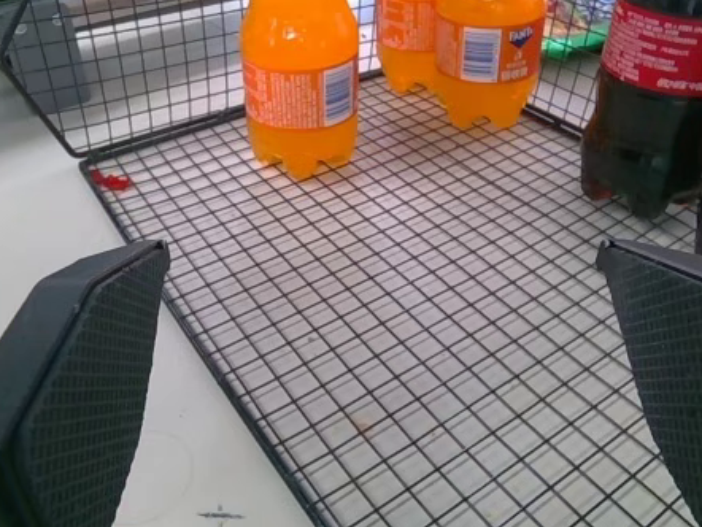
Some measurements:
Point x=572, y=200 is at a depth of 13.2 in.
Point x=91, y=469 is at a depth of 2.8 in.
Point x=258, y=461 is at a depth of 8.7 in.
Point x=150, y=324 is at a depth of 3.6 in.
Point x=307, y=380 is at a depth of 9.8 in.
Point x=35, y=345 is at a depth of 2.6 in.
